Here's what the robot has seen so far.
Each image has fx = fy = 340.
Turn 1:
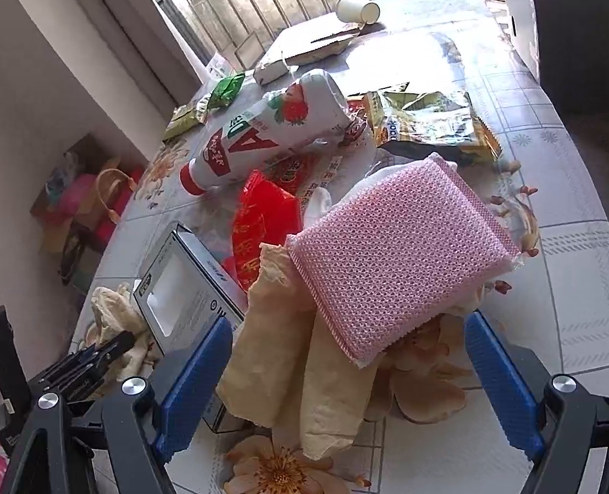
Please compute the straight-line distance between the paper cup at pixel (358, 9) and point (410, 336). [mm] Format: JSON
{"result_mm": 656}
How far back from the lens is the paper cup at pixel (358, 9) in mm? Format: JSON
{"result_mm": 557}
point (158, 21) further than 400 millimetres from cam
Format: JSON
{"result": true}
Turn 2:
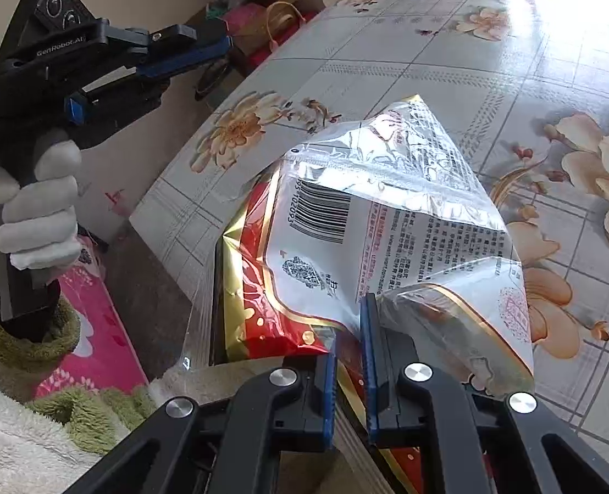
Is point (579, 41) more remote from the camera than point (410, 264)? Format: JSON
{"result": true}
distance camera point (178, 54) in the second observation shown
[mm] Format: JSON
{"result_mm": 162}
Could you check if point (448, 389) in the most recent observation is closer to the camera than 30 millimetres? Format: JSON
{"result": false}
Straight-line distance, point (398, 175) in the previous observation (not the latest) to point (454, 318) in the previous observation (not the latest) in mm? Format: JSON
{"result_mm": 89}
